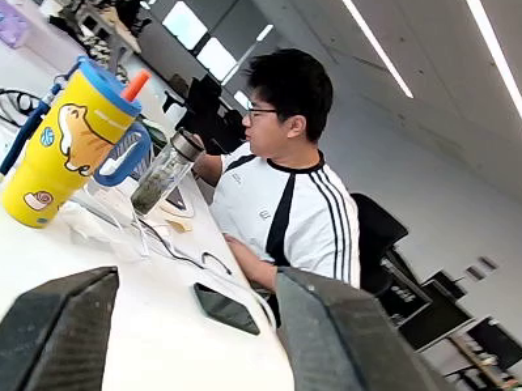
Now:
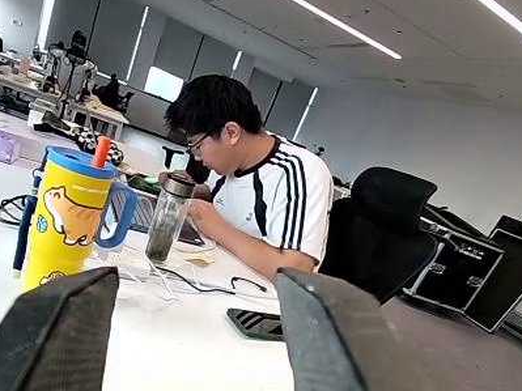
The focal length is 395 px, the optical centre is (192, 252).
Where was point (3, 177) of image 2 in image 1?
[1, 60]
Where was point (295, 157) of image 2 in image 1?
moved
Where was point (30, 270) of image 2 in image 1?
[17, 180]
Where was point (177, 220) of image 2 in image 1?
[172, 179]
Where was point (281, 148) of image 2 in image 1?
moved
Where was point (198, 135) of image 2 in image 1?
moved
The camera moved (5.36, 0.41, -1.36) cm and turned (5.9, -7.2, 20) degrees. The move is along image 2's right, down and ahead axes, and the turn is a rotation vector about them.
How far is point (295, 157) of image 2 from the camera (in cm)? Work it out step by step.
In image 1: it moved, so can't triangulate
Depth ≈ 111.7 cm
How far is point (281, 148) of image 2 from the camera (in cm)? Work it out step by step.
In image 1: it moved, so can't triangulate
Depth ≈ 114.8 cm
